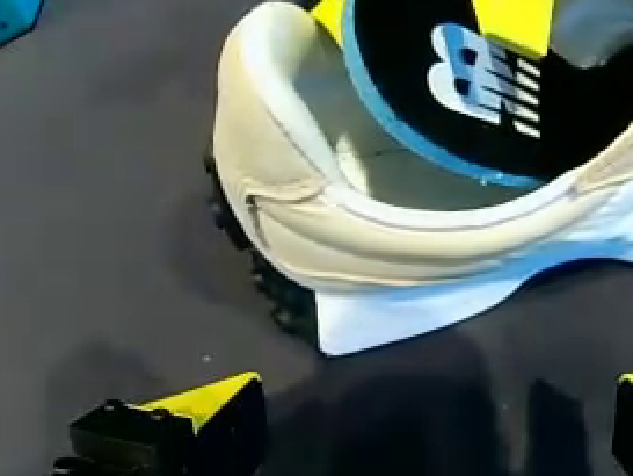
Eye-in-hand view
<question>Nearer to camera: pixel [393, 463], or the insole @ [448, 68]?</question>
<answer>The insole @ [448, 68]</answer>
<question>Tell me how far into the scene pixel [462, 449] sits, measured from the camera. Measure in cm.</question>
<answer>Around 16.9 cm</answer>
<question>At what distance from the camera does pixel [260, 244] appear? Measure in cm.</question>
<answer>Around 13.0 cm</answer>
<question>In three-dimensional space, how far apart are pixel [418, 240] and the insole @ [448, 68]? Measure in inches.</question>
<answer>Around 1.6 in</answer>
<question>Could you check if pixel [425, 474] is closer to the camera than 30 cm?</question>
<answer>Yes</answer>
